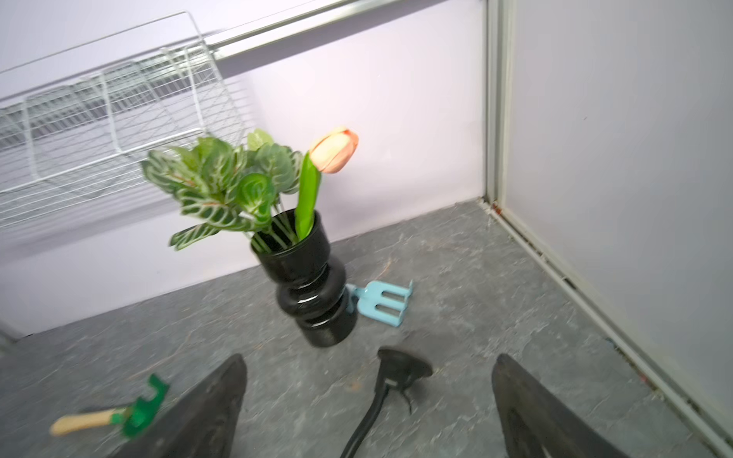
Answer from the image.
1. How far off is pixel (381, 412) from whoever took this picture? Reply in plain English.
Pixel (381, 412) is at a depth of 0.317 m.
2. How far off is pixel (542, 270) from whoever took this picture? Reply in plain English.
Pixel (542, 270) is at a depth of 0.412 m.
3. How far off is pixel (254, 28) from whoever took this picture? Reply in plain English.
Pixel (254, 28) is at a depth of 0.375 m.
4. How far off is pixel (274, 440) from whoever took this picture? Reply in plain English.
Pixel (274, 440) is at a depth of 0.322 m.
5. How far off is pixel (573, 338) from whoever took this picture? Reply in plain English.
Pixel (573, 338) is at a depth of 0.327 m.
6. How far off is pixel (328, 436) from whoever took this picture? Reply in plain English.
Pixel (328, 436) is at a depth of 0.311 m.
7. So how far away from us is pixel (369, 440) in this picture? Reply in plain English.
Pixel (369, 440) lies at roughly 0.299 m from the camera.
